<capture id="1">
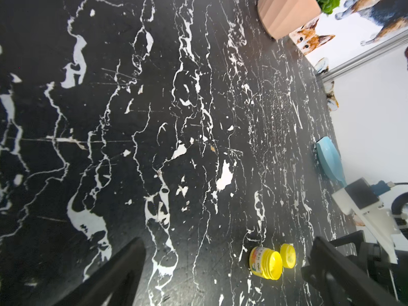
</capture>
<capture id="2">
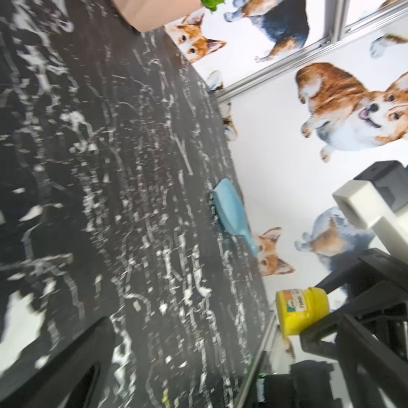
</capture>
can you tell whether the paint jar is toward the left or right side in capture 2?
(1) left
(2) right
2
